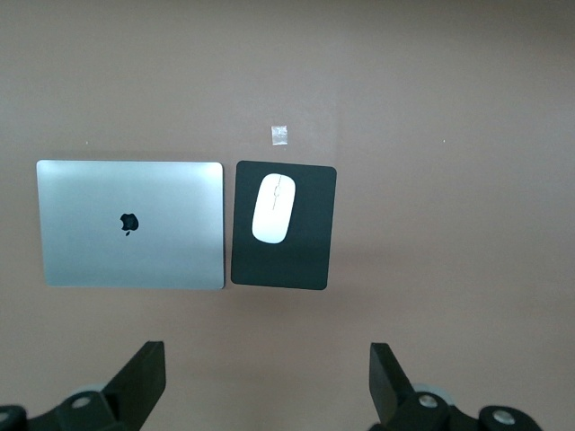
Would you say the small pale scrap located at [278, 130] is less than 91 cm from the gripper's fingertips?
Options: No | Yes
Yes
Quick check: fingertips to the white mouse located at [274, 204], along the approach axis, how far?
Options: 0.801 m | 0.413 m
0.413 m
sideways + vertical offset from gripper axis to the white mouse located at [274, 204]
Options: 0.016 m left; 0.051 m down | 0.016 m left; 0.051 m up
0.016 m left; 0.051 m up
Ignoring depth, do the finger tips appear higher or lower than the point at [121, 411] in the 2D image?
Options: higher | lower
higher
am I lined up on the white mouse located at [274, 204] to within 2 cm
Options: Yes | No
No
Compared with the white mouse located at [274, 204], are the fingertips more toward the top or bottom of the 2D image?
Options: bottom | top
bottom
